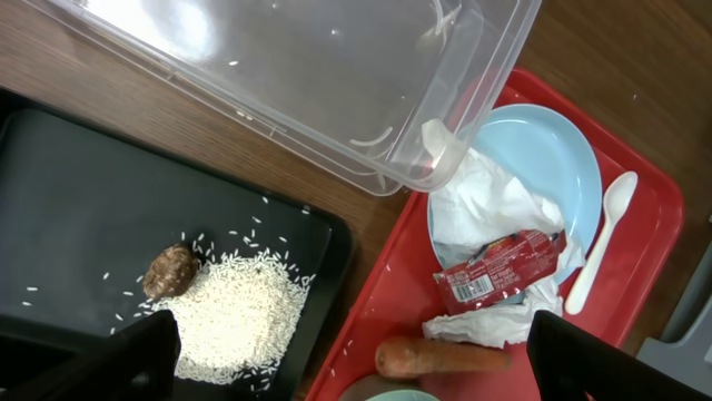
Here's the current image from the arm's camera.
Does moving the red wrapper to the image centre require decreasing its x-coordinate?
[A] yes
[B] no
=> A
Suppose someone pokes the red wrapper so it slides right in the picture; does it go toward the centre or away from the centre of the frame?
[A] away from the centre
[B] toward the centre
=> A
Suppose you tipped the photo onto its side so its top edge faced right. Which of the red wrapper or the carrot would sit nearer the left edge?
[A] the carrot
[B] the red wrapper
=> A
